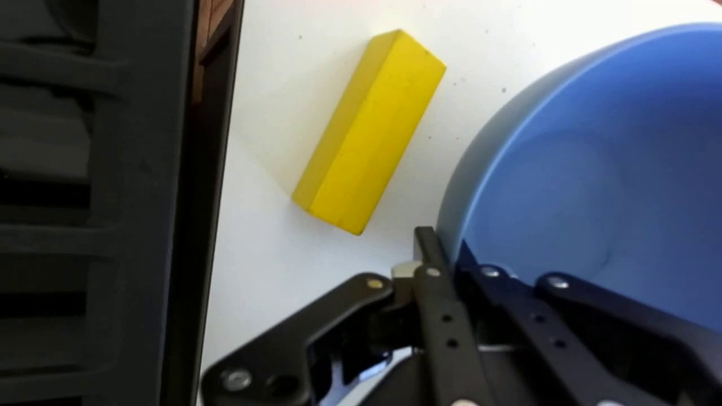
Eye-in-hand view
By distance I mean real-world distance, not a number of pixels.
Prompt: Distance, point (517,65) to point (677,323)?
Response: Looks like 0.152 metres.

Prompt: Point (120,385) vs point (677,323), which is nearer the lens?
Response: It's point (677,323).

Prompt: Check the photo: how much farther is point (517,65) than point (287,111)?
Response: Around 0.038 metres deeper.

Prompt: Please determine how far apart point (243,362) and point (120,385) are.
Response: Looks like 0.092 metres.

